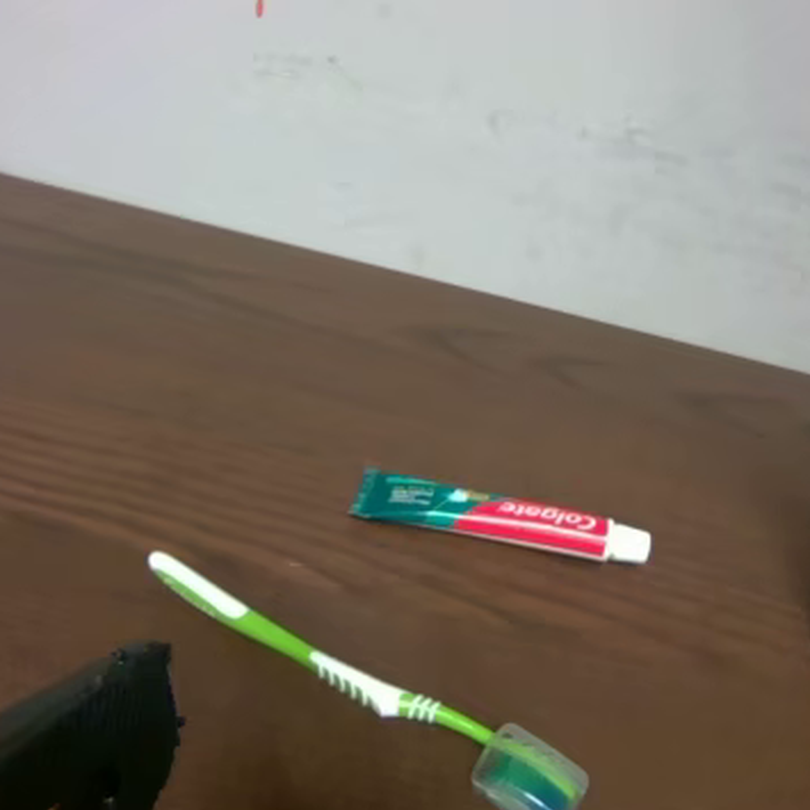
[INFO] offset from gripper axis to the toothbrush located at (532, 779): right: 7 millimeters, down: 151 millimeters
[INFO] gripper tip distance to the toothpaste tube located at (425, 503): 271 millimeters
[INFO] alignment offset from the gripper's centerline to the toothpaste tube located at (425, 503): left: 43 millimeters, down: 127 millimeters
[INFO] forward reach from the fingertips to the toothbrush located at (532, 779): 100 millimeters
